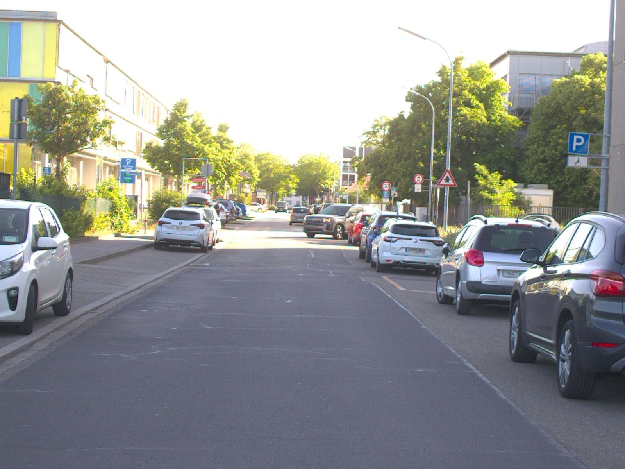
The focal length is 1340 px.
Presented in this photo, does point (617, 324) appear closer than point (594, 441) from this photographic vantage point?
No

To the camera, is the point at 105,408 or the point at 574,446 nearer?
the point at 574,446

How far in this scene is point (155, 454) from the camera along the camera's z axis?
27.7 feet

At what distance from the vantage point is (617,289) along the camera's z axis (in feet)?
35.8

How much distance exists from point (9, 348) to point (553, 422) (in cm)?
606

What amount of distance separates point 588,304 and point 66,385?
4471 mm

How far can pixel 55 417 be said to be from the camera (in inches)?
389

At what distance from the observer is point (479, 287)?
19.8 m

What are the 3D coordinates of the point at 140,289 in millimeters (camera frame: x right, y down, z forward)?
(-3067, 977, 23758)

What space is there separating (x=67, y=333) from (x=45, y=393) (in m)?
4.76

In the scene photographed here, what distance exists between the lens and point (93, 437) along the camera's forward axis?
8957 mm

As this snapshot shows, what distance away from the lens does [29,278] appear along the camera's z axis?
14.7m

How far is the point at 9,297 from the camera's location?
1451 cm

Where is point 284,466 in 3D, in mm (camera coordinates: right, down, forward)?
(-170, 1406, 8160)

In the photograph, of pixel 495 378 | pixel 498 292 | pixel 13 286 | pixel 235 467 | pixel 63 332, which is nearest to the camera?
pixel 235 467

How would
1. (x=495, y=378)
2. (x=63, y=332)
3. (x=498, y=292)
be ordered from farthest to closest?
(x=498, y=292) → (x=63, y=332) → (x=495, y=378)

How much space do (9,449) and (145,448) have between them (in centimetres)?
88

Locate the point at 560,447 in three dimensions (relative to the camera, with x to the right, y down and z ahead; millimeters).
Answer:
(1724, 1473, 9339)

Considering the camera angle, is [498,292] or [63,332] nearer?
[63,332]

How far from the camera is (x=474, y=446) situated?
9086mm

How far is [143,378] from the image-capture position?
12.0 m

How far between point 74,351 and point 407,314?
728 centimetres

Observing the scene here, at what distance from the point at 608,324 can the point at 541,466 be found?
263cm
